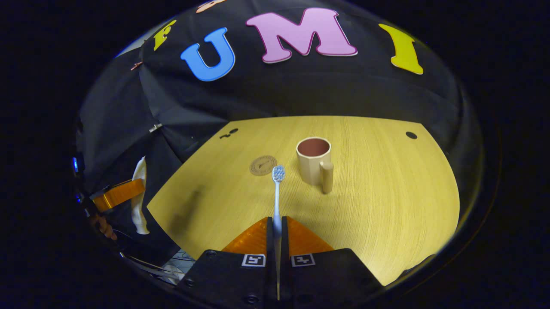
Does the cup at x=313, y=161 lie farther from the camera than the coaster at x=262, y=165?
no
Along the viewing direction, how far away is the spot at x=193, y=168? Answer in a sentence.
The range from the camera to the spot at x=193, y=168 is 0.536 metres.
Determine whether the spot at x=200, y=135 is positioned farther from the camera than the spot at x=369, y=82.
yes
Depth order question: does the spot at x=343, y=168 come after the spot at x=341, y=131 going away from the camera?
no
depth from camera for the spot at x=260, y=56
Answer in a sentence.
The distance between the camera and the spot at x=260, y=56 comes out to 0.387 metres.
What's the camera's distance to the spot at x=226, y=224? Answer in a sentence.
From where the picture was taken, the spot at x=226, y=224 is about 0.282 metres away.
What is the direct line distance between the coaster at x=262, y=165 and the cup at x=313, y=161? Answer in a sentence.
The real-world distance between the coaster at x=262, y=165 and the cup at x=313, y=161 is approximately 0.198 metres.
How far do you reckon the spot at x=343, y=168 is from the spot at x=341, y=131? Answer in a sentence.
The distance separating the spot at x=343, y=168 and the spot at x=341, y=131 is roughly 0.213 metres.
